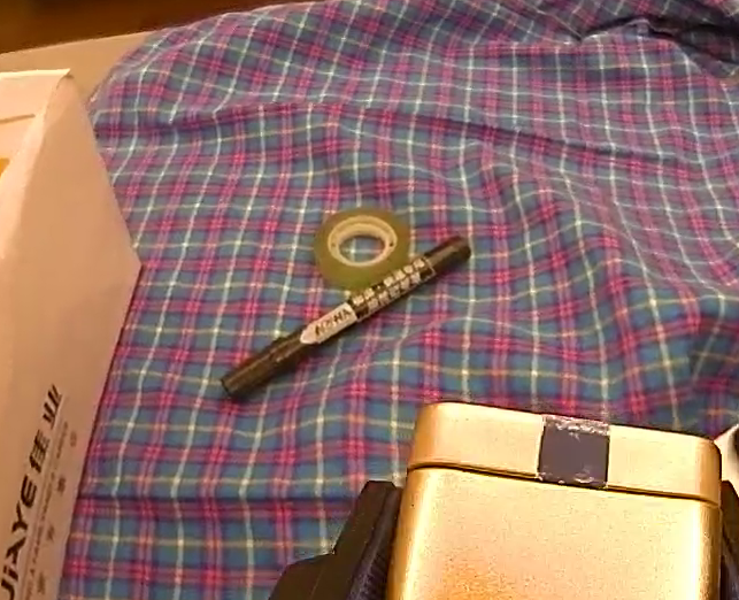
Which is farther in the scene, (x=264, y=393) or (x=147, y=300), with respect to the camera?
(x=147, y=300)

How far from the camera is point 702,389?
0.919 ft

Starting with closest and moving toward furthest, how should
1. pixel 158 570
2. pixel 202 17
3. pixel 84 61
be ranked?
pixel 158 570, pixel 84 61, pixel 202 17

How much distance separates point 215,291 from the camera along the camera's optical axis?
1.139 ft

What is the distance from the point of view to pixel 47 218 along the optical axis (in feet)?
0.83

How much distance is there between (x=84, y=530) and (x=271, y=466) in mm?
89

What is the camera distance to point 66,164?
0.27 metres

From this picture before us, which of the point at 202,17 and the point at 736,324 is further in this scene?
the point at 202,17

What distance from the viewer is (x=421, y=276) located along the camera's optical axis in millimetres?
334

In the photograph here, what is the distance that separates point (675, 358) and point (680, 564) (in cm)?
19.5

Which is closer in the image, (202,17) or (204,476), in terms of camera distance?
(204,476)

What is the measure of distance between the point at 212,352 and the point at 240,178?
4.67 inches

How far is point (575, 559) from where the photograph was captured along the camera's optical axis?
0.286 feet

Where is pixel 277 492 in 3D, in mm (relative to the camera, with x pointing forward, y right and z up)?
(279, -39, -76)

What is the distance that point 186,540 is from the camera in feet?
0.88

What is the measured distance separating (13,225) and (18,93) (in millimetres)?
80

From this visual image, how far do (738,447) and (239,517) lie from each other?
0.623 ft

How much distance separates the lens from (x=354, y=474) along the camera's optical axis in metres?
0.28

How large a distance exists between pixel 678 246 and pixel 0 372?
1.015ft

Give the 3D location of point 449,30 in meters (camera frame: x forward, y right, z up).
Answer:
(0.465, 0.049, 0.186)

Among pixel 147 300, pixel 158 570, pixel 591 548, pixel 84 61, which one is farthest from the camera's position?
pixel 84 61

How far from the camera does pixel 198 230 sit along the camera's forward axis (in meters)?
0.37

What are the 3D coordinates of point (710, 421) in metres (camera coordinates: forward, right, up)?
(0.279, 0.146, -0.053)
